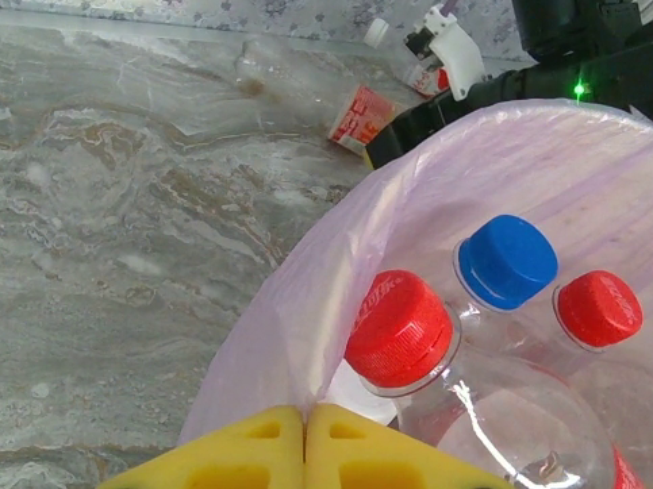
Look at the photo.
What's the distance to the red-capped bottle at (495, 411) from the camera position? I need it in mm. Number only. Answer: 155
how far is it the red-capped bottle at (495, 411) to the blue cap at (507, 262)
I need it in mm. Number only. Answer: 49
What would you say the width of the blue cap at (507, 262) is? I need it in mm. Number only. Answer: 32
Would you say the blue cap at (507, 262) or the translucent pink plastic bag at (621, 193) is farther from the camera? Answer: translucent pink plastic bag
